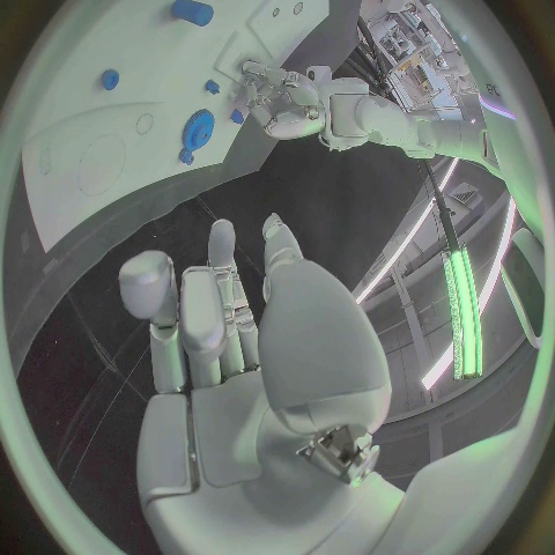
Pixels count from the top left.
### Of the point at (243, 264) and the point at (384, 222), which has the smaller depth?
The point at (243, 264).

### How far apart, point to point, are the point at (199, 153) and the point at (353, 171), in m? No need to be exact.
1.08m.

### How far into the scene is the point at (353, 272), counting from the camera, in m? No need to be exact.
1.25m.

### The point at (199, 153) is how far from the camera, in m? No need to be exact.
0.26m.

